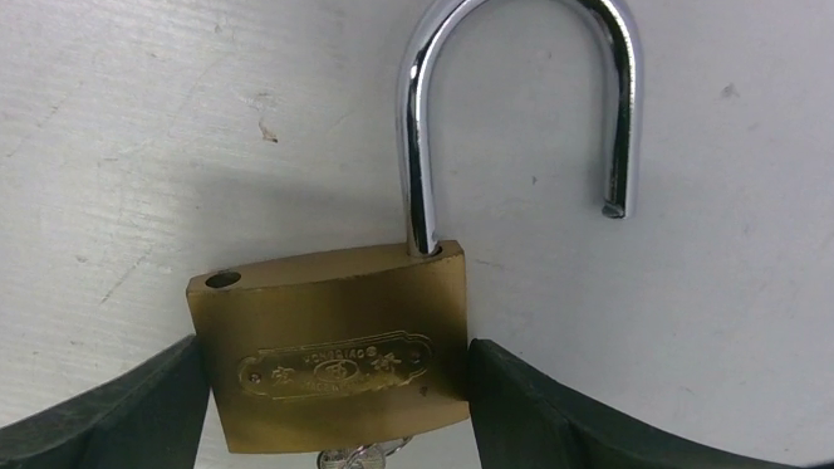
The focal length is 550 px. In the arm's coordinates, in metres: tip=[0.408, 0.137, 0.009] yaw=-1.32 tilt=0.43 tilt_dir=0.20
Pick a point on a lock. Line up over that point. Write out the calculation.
Lock: pixel (330, 330)
Where the gripper would land: (336, 346)
Gap right in the image ≈ -0.002 m
Gap up in the image ≈ 0.014 m
Image right, in the arm's axes = (cos(yaw), sin(yaw)) = (cos(-1.32), sin(-1.32)) = (0.248, -0.969)
Image up, in the arm's axes = (-sin(yaw), cos(yaw)) = (0.969, 0.248)
Move = gap right × image right + gap up × image up = -0.002 × (0.248, -0.969) + 0.014 × (0.969, 0.248) = (0.013, 0.005) m
Target = tip + move = (0.408, 0.137) + (0.013, 0.005) = (0.421, 0.142) m
Distance to move = √(0.013² + 0.005²) = 0.014 m
Lined up to begin with (within 0.02 m)? 0.014 < 0.02, so yes
